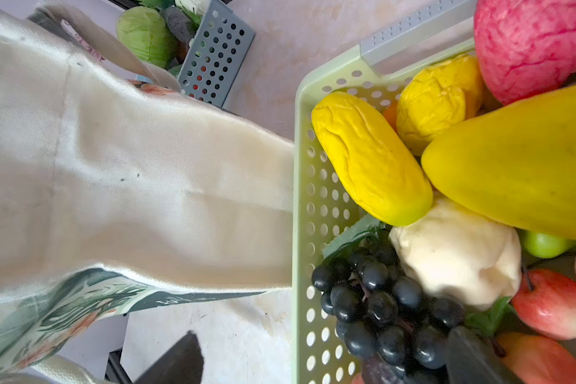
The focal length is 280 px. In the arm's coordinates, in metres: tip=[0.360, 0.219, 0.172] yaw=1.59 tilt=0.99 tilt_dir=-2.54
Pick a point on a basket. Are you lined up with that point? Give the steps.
Basket: pixel (350, 76)
Going straight down, the gripper lands at: (417, 318)
Gap right in the picture ≈ -0.034 m
Gap up in the picture ≈ 0.163 m
Picture right, in the arm's axes = (cos(yaw), sin(yaw)) = (cos(1.59), sin(1.59)) = (-0.019, 1.000)
Picture up, in the arm's axes = (-sin(yaw), cos(yaw)) = (-1.000, -0.019)
Move = gap right * picture right + gap up * picture up = -0.034 * (-0.019, 1.000) + 0.163 * (-1.000, -0.019) = (-0.162, -0.037) m
Goal = tip + move = (0.360, 0.219) + (-0.162, -0.037) = (0.198, 0.182) m
Length of the move = sqrt((-0.162)^2 + (-0.037)^2) = 0.166 m
Lined up (within 0.02 m)? 0.166 >= 0.02, so no
